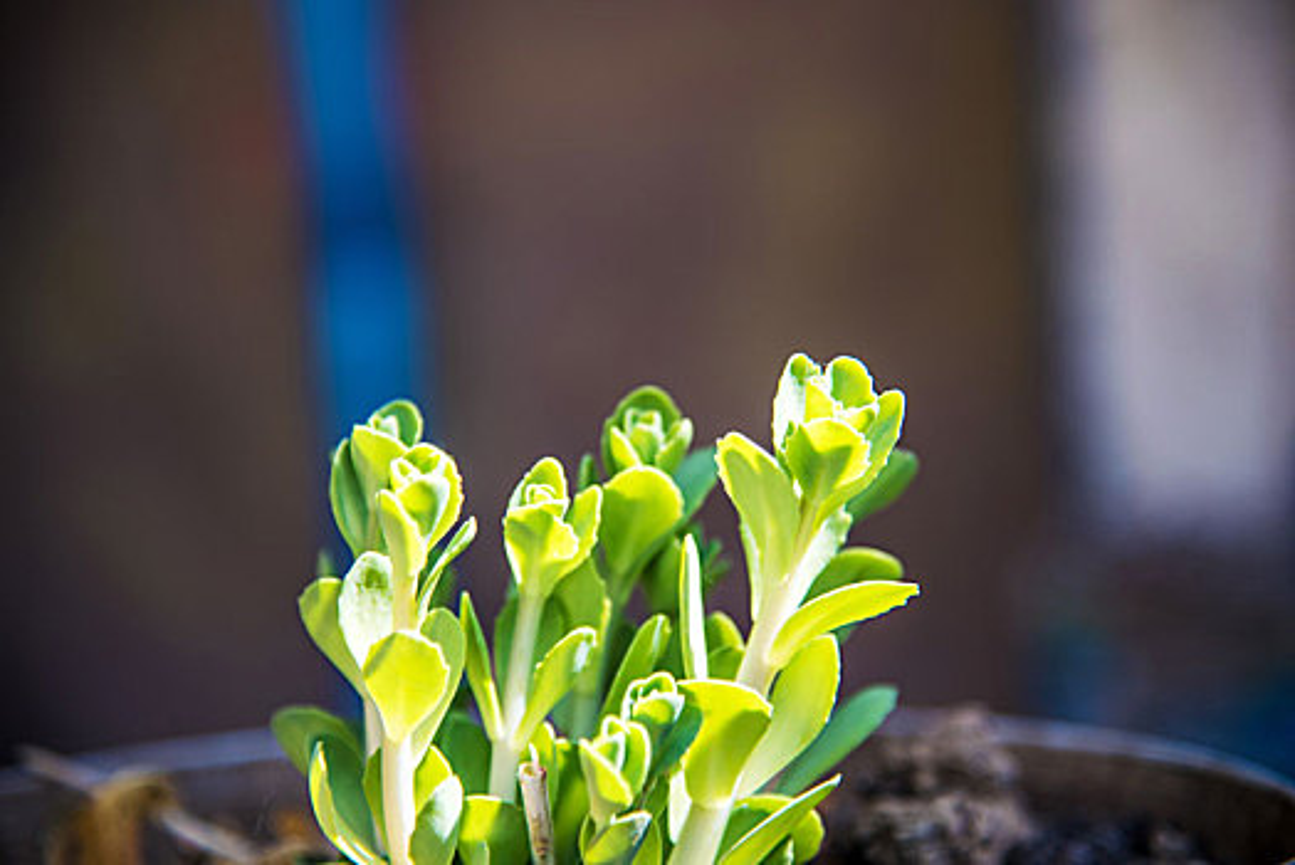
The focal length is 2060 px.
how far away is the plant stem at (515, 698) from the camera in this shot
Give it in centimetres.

Approx. 29.8cm

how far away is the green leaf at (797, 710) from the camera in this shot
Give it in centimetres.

Approx. 28.6cm

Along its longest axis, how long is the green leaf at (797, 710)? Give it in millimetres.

Approx. 25mm

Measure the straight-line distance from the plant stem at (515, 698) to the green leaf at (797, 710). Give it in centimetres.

Approx. 4.2cm

